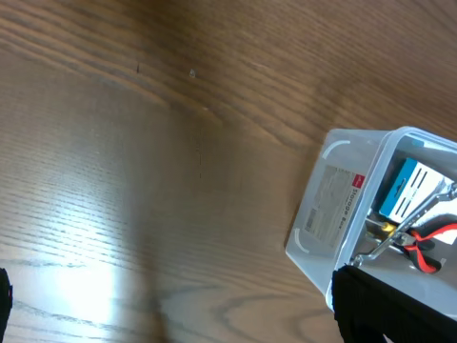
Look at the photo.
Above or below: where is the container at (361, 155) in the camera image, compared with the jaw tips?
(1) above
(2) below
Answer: 1
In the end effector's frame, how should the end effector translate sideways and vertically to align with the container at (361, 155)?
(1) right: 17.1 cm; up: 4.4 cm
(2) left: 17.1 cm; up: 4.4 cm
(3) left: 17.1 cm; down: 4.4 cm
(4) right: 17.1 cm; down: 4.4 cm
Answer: 4
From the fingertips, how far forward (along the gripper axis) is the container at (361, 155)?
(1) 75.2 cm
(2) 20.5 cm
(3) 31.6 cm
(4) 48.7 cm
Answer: 2
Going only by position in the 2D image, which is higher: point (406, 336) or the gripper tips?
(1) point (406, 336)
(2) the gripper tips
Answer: 2
